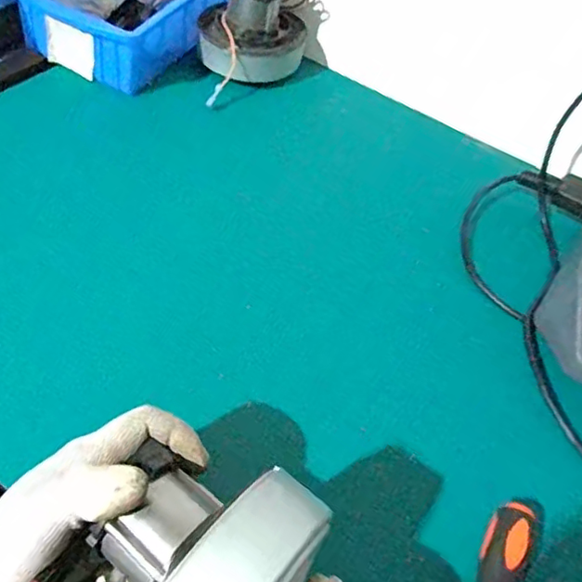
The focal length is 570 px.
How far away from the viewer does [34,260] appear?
2.165 ft

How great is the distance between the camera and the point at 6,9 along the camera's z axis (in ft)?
1.963

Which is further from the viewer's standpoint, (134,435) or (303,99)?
(303,99)

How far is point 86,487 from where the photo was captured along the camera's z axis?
24.7 centimetres

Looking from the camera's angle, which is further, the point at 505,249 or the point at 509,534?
the point at 505,249

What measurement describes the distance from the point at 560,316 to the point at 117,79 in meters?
0.495

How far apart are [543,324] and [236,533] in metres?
0.358

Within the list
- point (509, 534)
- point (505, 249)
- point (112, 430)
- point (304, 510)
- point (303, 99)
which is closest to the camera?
point (304, 510)

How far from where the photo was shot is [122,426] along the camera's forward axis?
29.8 centimetres

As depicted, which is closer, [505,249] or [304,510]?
[304,510]

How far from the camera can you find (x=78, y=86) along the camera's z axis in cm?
62.3

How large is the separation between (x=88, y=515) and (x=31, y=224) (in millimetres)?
502

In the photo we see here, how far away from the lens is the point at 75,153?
65.4cm

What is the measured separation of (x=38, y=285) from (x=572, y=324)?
0.553m

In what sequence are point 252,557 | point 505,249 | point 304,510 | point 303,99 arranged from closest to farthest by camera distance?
1. point 252,557
2. point 304,510
3. point 505,249
4. point 303,99

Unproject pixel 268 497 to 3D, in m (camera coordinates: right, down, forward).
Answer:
(-0.012, 0.090, 0.245)

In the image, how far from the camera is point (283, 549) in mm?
230

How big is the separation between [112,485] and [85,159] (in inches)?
20.20

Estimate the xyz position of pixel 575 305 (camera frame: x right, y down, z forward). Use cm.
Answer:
(20.5, 1.2, 46.4)

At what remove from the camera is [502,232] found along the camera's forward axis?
0.610 meters

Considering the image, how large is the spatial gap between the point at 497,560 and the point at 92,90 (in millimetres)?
593

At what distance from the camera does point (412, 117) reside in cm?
68.9

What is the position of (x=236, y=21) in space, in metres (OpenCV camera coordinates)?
(-0.070, -0.310, 0.663)
